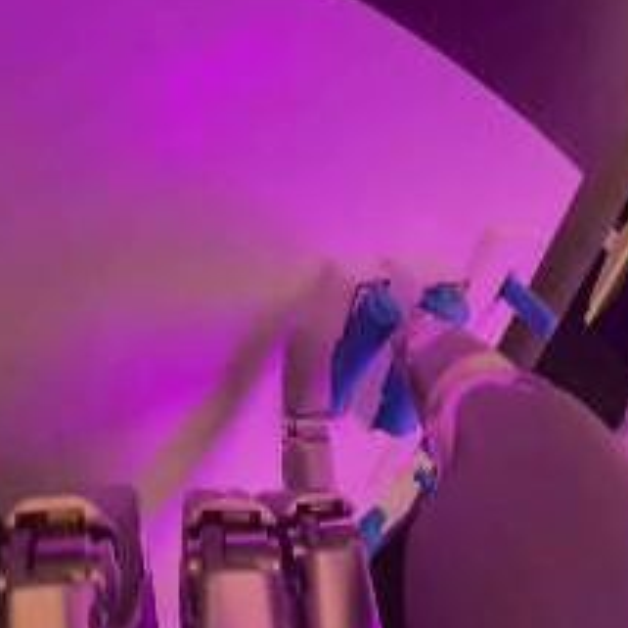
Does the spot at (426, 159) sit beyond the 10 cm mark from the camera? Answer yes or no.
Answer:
Yes.
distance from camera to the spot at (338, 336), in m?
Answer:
0.162 m.
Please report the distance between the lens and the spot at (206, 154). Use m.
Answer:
0.093 m.
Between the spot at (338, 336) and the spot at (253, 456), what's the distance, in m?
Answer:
0.053 m.
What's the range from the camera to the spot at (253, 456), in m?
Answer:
0.159 m.
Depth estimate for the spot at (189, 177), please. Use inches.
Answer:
3.6 in.
